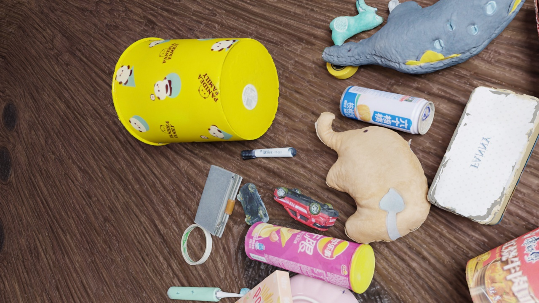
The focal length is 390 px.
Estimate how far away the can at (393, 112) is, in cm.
59.8
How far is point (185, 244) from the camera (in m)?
0.82
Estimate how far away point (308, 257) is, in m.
0.59
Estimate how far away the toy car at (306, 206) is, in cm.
65.7
